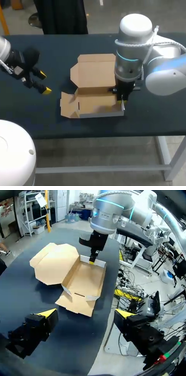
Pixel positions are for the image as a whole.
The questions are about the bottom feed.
- Tell me how far it is between the box near 80,277 and the point at 118,332.
- 887 millimetres
- Can you measure the point at 121,313 to the point at 117,284?
- 1254 millimetres
- From where this photo was taken, how far away is the box near 80,277?
- 369 millimetres
- Estimate the camera's range to the point at 124,290.
- 1255 millimetres
- Estimate the camera's range to the point at 118,332.
- 848 millimetres
